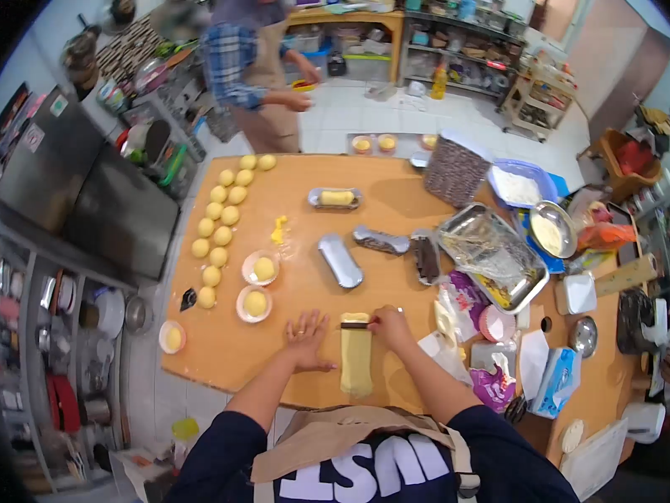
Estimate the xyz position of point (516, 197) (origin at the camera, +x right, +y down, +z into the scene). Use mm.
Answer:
(551, -173, 636)

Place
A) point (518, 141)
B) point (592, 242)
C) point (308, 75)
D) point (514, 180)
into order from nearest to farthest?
1. point (592, 242)
2. point (514, 180)
3. point (308, 75)
4. point (518, 141)

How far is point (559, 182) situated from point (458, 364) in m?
0.73

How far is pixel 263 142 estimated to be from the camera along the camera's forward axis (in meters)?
0.96

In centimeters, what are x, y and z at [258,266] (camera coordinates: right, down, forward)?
(-19.8, 3.8, 64.5)

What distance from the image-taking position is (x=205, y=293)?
2.091 feet

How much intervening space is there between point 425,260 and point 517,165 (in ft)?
1.52

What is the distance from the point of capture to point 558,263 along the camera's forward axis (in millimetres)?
507

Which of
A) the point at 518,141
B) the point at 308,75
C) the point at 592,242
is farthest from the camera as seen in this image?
the point at 518,141

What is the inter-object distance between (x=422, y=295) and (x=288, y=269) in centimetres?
33.9

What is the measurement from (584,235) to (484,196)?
352mm

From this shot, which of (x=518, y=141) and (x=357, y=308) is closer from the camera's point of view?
(x=357, y=308)

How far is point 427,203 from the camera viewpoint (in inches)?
26.58

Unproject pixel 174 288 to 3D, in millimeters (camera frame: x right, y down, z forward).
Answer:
(-486, 105, 665)

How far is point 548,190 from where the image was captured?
0.61 m

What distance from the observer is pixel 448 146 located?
0.53 m

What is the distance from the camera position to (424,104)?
1784 mm

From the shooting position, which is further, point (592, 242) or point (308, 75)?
point (308, 75)

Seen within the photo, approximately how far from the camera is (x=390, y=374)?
54.6 cm

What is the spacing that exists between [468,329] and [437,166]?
418mm

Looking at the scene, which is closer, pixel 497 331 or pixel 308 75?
pixel 497 331

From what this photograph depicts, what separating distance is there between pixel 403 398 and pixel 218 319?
0.51 metres

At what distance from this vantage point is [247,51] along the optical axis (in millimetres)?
573
